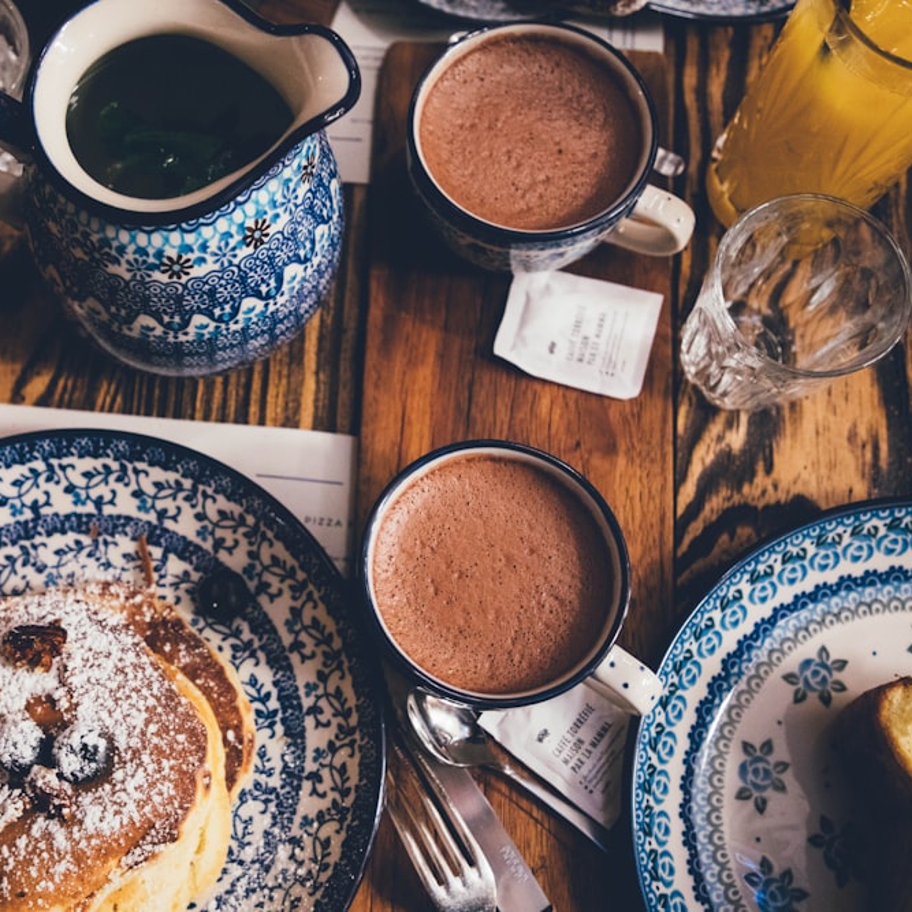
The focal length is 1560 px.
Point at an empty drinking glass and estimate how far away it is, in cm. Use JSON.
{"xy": [795, 301], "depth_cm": 59.5}
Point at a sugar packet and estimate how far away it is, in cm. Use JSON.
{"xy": [579, 331], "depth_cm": 58.3}
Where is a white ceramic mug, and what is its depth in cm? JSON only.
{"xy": [472, 569], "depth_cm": 53.1}
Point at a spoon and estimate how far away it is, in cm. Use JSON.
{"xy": [477, 752], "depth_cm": 54.2}
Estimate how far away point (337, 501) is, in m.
0.575
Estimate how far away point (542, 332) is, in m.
0.582
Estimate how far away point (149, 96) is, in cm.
50.4
